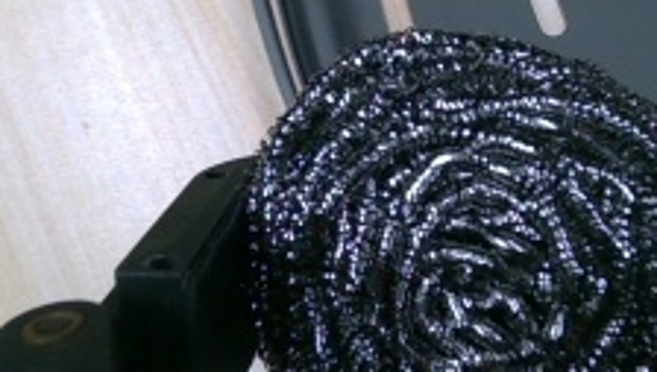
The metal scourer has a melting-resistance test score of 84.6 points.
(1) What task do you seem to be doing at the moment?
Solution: I seem to be handling a metal scourer, perhaps to pick it up or put it down.
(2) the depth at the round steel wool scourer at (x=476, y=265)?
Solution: 6.1 cm
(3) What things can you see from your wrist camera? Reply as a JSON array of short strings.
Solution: ["shiny metal scourer", "black gripper part", "dark grey slotted object", "pale wood-grain surface"]
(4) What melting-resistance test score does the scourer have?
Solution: 84.6 points
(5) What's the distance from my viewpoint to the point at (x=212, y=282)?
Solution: 7.2 cm
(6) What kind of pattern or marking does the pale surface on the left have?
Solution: Faint wood grain
